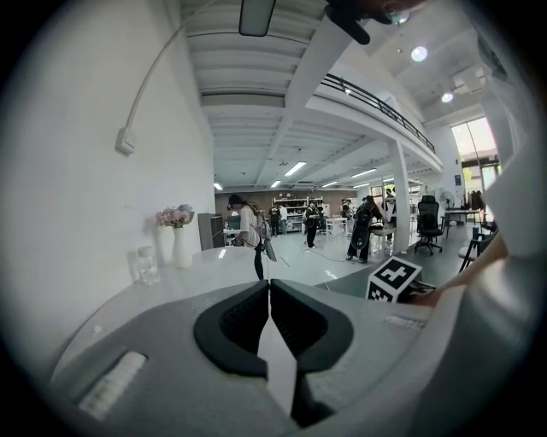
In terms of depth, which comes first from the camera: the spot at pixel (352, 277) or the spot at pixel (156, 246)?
The spot at pixel (156, 246)
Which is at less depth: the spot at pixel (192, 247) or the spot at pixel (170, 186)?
The spot at pixel (170, 186)
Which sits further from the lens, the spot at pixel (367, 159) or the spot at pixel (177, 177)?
The spot at pixel (367, 159)
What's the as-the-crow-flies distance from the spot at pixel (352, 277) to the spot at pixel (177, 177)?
234.5 cm
